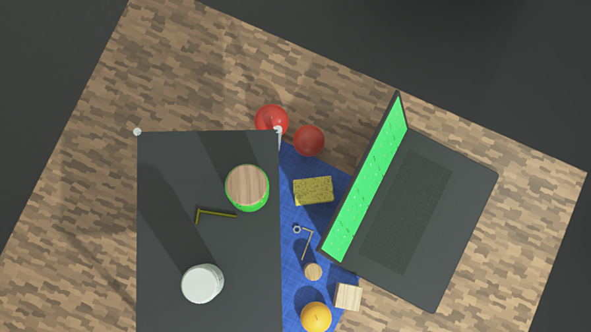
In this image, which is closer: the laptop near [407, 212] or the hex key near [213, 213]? hex key
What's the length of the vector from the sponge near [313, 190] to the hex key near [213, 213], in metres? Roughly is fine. 0.3
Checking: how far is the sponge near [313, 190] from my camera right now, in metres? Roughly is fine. 1.4
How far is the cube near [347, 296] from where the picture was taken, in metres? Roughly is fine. 1.4
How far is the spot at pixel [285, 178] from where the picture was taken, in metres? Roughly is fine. 1.4
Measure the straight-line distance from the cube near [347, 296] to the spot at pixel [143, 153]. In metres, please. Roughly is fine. 0.5
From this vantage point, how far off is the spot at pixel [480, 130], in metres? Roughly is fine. 1.5
